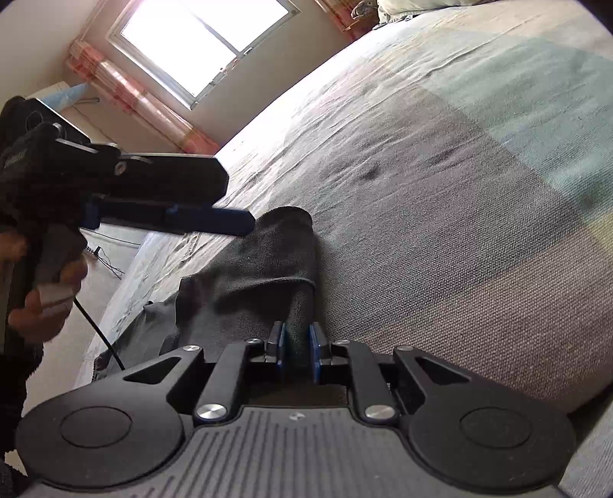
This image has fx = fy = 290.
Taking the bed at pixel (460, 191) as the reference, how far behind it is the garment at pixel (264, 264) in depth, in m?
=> 0.06 m
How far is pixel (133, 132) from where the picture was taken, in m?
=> 2.37 m
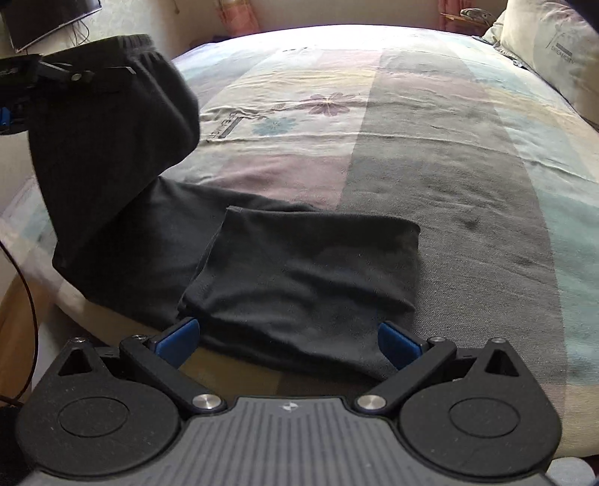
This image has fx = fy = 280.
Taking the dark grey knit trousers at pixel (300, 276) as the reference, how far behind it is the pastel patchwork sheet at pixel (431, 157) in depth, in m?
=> 0.08 m
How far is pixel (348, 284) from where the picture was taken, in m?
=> 0.20 m
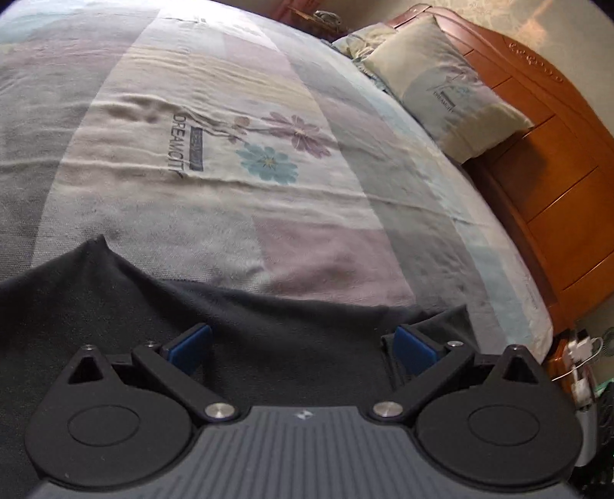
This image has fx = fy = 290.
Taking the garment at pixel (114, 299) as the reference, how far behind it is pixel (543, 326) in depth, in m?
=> 0.41 m
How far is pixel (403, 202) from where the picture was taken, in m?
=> 0.42 m
